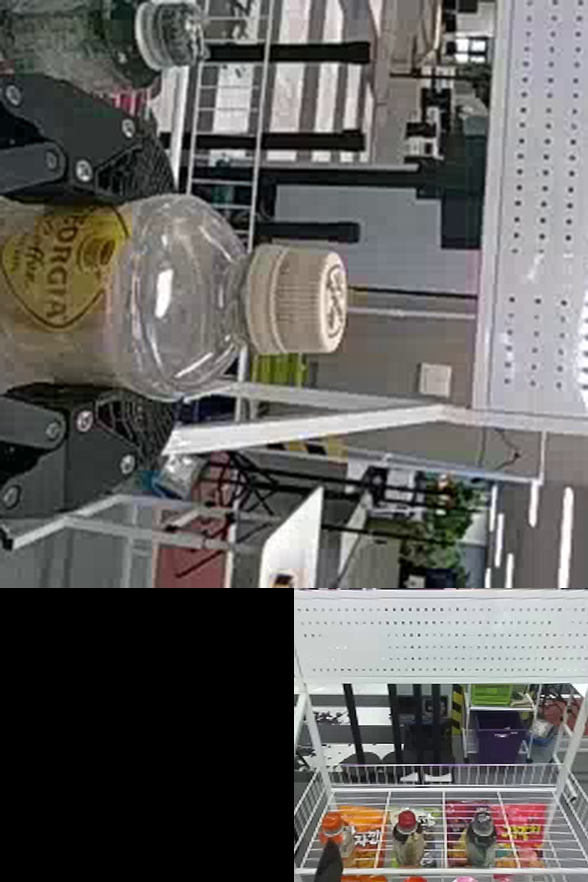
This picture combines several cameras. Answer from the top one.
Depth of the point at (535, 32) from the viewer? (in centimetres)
51.5 cm

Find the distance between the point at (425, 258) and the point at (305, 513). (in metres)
1.094 m

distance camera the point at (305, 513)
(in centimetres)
162.7 cm

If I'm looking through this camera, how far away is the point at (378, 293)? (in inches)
87.3 in

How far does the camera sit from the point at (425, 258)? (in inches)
84.7 in

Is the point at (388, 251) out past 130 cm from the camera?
yes

